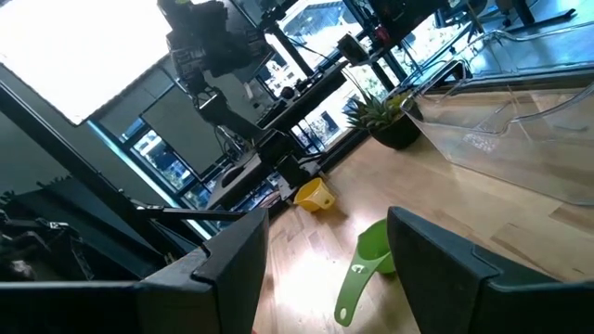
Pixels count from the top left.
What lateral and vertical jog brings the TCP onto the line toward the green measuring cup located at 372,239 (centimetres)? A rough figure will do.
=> right 8 / down 16
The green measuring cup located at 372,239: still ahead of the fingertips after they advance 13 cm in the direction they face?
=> yes
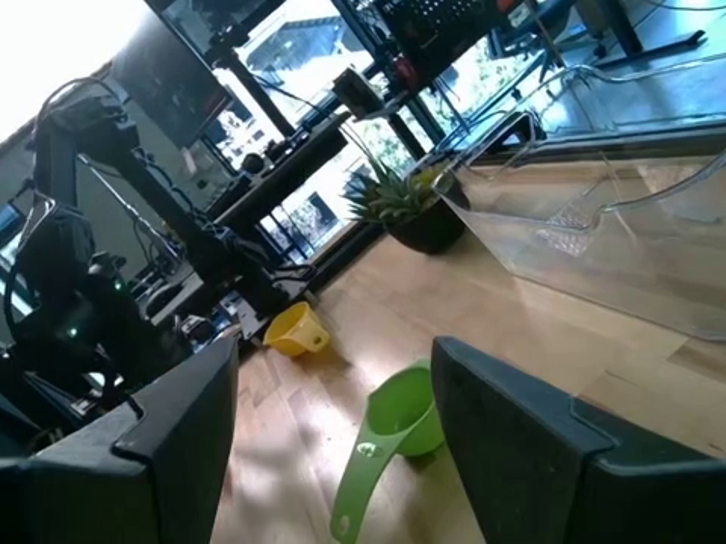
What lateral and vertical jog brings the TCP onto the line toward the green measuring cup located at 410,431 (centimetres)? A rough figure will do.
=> right 7 / down 16
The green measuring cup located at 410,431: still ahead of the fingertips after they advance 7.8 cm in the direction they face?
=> yes
